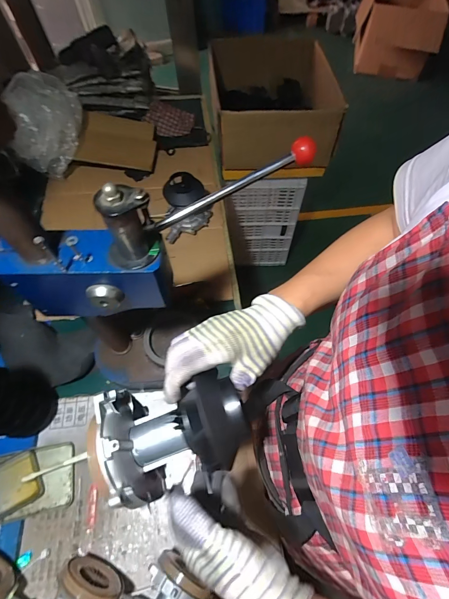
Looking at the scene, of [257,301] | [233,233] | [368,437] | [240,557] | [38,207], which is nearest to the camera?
[368,437]

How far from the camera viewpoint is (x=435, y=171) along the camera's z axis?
0.30 metres

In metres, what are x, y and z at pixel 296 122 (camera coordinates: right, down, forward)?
(0.239, -0.576, 1.017)

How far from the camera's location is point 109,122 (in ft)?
3.57

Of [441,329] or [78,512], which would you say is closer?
[441,329]

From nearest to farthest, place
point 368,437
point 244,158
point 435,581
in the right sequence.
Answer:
point 435,581 < point 368,437 < point 244,158

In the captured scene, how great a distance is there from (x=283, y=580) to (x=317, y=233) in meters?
1.69

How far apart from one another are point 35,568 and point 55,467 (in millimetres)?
161

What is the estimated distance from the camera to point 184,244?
0.90 meters

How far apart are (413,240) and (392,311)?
0.06 meters

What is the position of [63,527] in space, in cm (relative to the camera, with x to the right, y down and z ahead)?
(-29.6, 42.3, 57.7)

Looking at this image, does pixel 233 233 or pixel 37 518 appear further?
pixel 233 233

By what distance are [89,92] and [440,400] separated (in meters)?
1.33

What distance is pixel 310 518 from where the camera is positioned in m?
0.32

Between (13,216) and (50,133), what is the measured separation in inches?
30.05

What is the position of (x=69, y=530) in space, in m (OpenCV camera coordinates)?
(-0.285, 0.427, 0.573)

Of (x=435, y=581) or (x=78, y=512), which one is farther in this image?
(x=78, y=512)

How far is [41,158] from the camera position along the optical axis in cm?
93.4

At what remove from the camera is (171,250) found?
0.88 meters

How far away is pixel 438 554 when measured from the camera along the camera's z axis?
14.1cm

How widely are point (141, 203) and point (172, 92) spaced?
1236 millimetres

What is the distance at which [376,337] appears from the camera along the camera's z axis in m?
0.21

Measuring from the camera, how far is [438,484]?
146mm
